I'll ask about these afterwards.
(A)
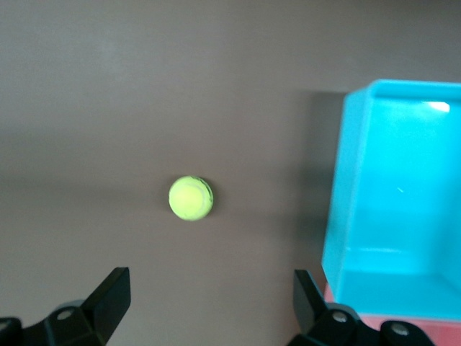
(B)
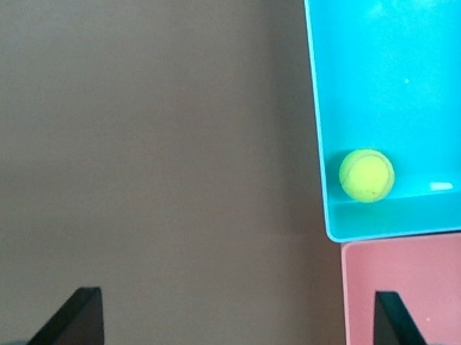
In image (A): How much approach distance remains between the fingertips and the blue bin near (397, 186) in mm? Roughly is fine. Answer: 303
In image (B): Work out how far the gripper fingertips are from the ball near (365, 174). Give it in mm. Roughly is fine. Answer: 388
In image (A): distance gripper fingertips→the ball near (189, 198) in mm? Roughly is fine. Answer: 260
